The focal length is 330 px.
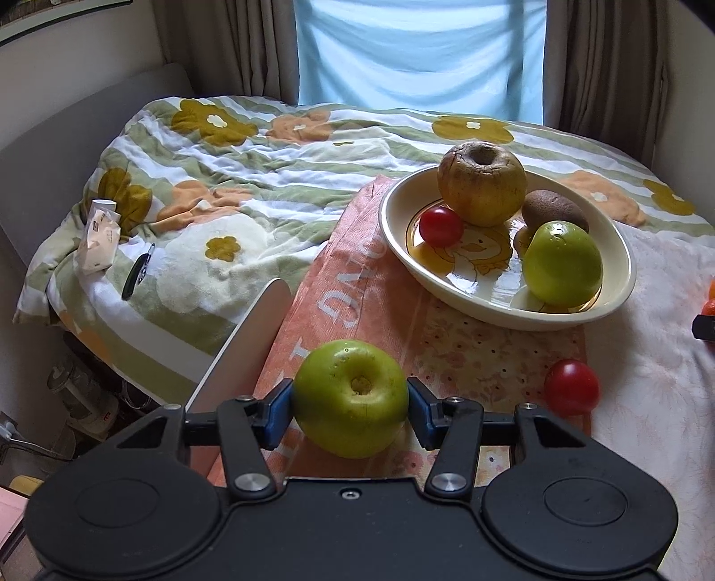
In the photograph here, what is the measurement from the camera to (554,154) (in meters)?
0.786

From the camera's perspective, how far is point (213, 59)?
1.083 metres

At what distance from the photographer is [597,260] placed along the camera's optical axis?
0.161m

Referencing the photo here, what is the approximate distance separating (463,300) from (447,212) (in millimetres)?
92

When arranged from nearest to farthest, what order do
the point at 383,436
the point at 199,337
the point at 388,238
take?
the point at 383,436 → the point at 388,238 → the point at 199,337

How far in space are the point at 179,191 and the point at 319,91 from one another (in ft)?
3.221

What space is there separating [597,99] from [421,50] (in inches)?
31.47

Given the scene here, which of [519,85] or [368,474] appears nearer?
[368,474]

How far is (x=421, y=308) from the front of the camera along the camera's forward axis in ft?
0.688

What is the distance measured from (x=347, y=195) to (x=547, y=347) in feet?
1.998

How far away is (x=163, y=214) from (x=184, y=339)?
0.380 m

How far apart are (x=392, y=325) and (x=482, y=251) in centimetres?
9.7

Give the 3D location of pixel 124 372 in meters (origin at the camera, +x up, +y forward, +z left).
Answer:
(-0.124, 0.557, 0.460)

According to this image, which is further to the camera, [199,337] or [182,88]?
[182,88]

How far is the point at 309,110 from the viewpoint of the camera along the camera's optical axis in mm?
1109

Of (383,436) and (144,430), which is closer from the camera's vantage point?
(144,430)

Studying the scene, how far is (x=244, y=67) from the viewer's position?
111.9 centimetres

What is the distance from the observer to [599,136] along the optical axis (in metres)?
1.005

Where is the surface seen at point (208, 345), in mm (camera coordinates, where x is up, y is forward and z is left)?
(-58, 518, 236)

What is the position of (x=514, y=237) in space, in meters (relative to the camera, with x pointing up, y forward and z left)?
(0.059, 0.244, -0.133)

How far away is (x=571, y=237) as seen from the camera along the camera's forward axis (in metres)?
0.162

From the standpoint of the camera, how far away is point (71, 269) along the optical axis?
61.2cm

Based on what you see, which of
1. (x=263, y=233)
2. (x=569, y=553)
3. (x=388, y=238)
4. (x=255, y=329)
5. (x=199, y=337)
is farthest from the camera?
(x=263, y=233)
